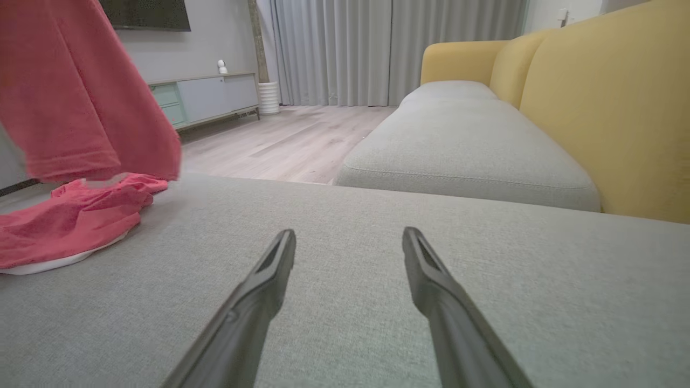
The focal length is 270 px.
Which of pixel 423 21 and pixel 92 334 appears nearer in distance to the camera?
pixel 92 334

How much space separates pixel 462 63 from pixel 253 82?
7.126 feet

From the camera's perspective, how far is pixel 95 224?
0.301m

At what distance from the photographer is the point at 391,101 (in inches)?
143.30

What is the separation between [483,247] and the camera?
10.24 inches

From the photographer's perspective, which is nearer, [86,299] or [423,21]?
[86,299]

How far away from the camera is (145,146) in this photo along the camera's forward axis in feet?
1.100

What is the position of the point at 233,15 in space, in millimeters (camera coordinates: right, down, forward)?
(-1256, -2253, 2914)

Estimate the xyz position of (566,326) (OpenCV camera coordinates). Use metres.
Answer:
(0.155, 0.078, 0.181)

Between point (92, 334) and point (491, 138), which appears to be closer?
point (92, 334)

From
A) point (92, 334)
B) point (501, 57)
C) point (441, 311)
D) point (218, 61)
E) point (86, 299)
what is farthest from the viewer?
point (218, 61)

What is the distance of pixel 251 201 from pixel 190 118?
2.352 meters

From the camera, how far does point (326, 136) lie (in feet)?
7.439

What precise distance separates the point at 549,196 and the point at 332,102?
12.482ft

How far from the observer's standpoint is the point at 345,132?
2.385 metres

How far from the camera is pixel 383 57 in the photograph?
3.399 m

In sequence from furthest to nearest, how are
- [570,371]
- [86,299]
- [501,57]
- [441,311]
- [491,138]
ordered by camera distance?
[501,57] → [491,138] → [86,299] → [570,371] → [441,311]

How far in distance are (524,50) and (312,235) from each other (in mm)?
1668

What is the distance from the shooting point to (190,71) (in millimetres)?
2537

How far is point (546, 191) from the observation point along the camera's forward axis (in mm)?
506

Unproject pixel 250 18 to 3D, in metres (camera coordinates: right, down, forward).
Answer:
(-1.147, -2.378, 3.137)

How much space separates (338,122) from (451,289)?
9.557ft

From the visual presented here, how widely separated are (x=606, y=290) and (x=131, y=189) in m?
0.547
